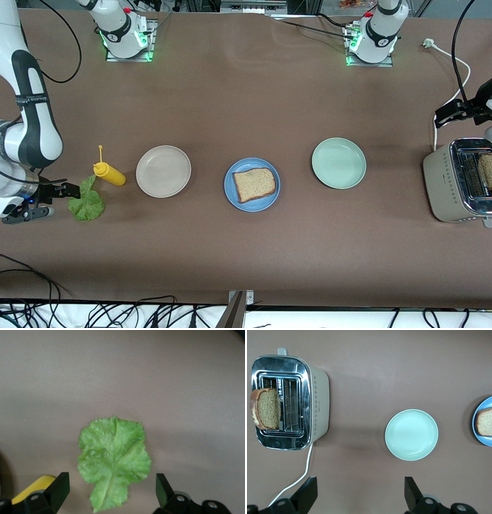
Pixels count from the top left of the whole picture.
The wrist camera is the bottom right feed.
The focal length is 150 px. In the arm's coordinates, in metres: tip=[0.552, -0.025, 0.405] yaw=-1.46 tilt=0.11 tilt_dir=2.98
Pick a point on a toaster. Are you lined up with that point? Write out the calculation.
Toaster: at (320, 406)
Where the gripper would land: (371, 418)
Error right in the image: about -0.151 m
Error up in the image: about 0.059 m
Image right, in the arm's axes = (cos(yaw), sin(yaw)) = (cos(-1.46), sin(-1.46)) = (0.111, -0.994)
Image up, in the arm's axes = (-sin(yaw), cos(yaw)) = (0.994, 0.111)
Move = error right * image right + error up * image up = -0.151 * (0.111, -0.994) + 0.059 * (0.994, 0.111) = (0.042, 0.157) m
Target = tip + move = (0.552, -0.025) + (0.042, 0.157) = (0.594, 0.132) m
Distance to move = sqrt(0.042^2 + 0.157^2) = 0.163 m
Lined up (within 0.02 m)? 0.163 >= 0.02, so no
